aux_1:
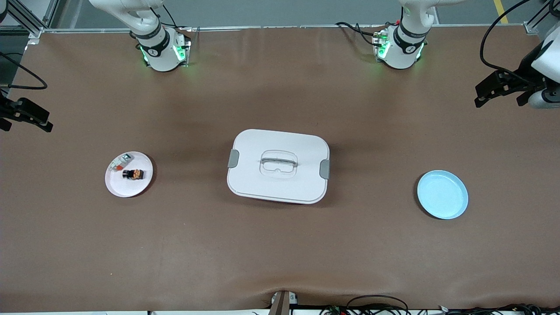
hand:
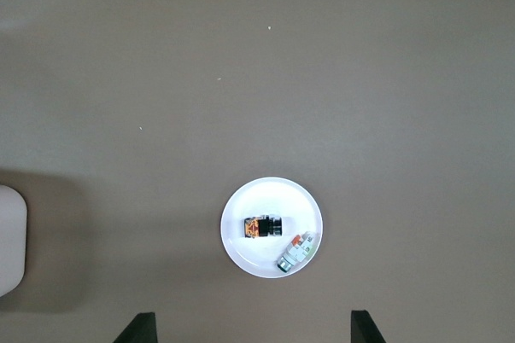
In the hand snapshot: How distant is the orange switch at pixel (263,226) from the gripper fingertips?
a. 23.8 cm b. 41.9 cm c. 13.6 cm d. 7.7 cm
b
